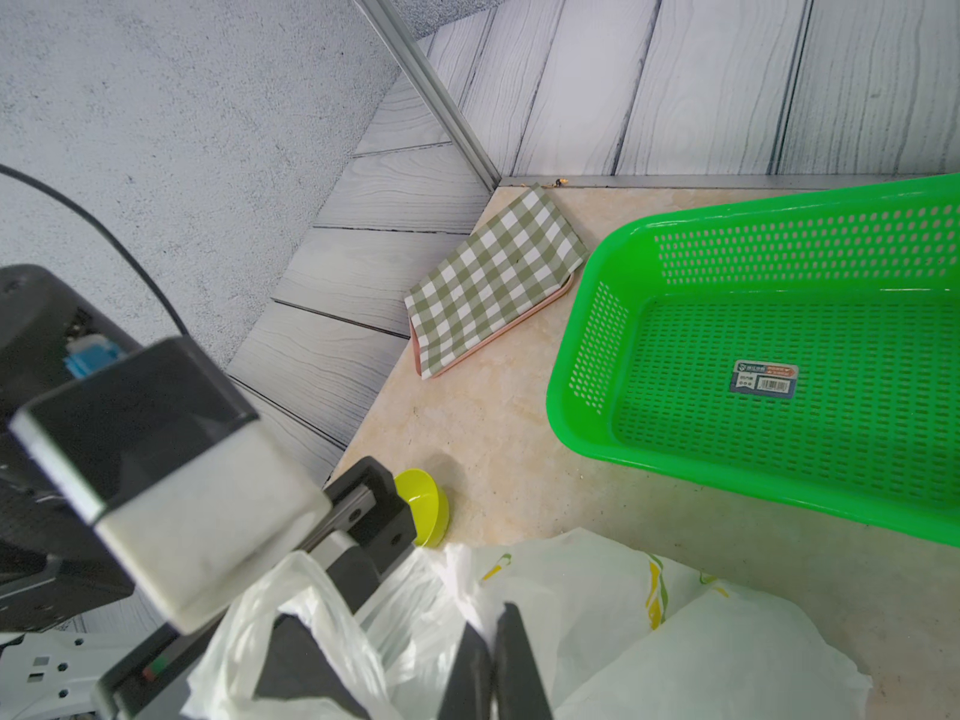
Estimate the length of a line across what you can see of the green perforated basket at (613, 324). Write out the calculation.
Real size ≈ 25.3 cm
Opposite edges: (813, 193), (813, 509)
Size in the image = 509 - 193 = 316 px
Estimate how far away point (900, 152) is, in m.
0.408
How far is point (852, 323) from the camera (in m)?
0.378
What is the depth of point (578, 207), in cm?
64.4
